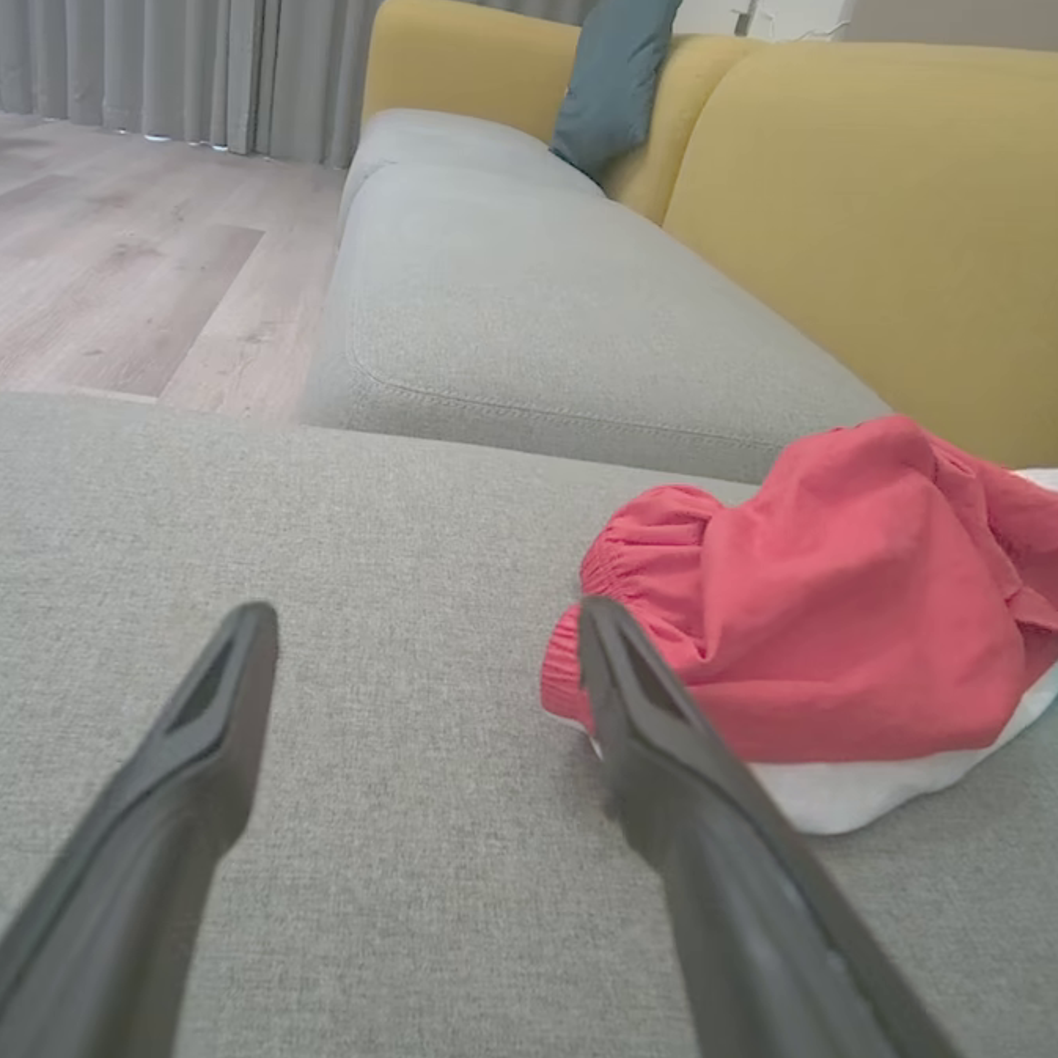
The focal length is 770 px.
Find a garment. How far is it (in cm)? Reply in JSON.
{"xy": [866, 607], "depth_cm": 25.1}
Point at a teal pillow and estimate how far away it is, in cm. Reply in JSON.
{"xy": [629, 25], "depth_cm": 162.2}
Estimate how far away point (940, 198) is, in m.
0.771
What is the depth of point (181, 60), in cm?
312.8
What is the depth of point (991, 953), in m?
0.206
